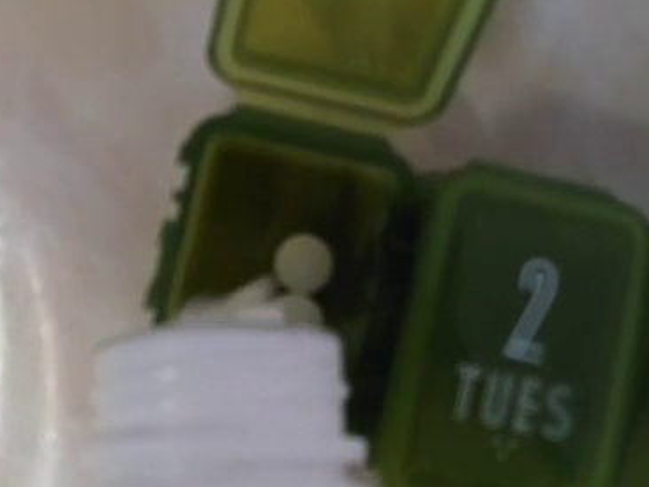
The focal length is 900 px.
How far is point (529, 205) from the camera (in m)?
0.10
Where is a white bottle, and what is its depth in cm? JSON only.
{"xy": [221, 457], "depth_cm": 7.9}
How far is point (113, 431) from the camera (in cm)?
8.5
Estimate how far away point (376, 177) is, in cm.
10.5
